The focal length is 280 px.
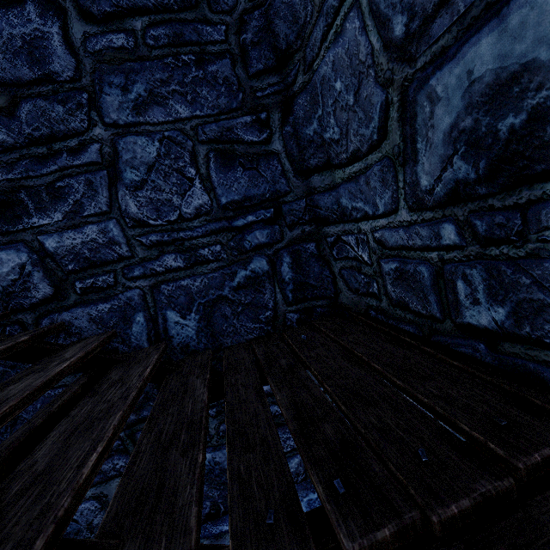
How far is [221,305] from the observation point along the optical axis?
8.61ft

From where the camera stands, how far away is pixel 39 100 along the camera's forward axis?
7.29 ft

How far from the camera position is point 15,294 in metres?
2.29

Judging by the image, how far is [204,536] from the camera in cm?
262

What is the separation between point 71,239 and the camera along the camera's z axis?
2.34m

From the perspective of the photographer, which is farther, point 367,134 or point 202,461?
point 367,134

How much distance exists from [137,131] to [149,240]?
94cm

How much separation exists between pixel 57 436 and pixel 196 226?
5.79ft

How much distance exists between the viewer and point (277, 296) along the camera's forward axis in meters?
2.72

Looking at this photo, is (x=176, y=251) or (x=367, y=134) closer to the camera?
(x=367, y=134)

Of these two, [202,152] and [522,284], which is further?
[202,152]

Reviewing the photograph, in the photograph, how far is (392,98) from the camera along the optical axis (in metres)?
1.44

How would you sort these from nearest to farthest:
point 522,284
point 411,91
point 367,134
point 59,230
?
point 522,284 < point 411,91 < point 367,134 < point 59,230

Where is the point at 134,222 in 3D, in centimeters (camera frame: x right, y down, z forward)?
(-124, -47, 242)

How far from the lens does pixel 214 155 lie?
2516 millimetres

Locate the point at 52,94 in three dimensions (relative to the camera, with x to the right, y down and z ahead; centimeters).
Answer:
(-181, -147, 224)

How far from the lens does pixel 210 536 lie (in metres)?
2.61

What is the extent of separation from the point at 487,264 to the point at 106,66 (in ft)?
10.1

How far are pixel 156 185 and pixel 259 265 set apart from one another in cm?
117

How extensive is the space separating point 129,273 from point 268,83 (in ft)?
6.97

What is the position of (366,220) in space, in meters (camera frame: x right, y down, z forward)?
(0.67, -0.40, 2.01)

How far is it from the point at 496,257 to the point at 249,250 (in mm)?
1903

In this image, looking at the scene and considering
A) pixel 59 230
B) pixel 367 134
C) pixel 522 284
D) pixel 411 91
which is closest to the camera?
pixel 522 284
